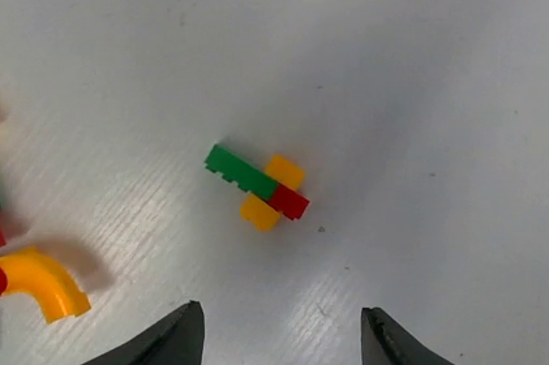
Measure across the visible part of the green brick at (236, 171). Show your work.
Actual size ≈ 3.1 cm
Endpoints: (208, 154), (271, 193)
Apparent size = √((271 - 208)² + (193 - 154)²) = 74 px
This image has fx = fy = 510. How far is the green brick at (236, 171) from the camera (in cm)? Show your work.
Depth = focal length × actual size / apparent size = 510 × 3.1 / 74 = 21.4 cm
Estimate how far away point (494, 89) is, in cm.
24.1
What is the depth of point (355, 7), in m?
0.226
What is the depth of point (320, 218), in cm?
24.1
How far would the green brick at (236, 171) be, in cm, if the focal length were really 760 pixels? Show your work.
Depth = focal length × actual size / apparent size = 760 × 3.1 / 74 = 31.8 cm
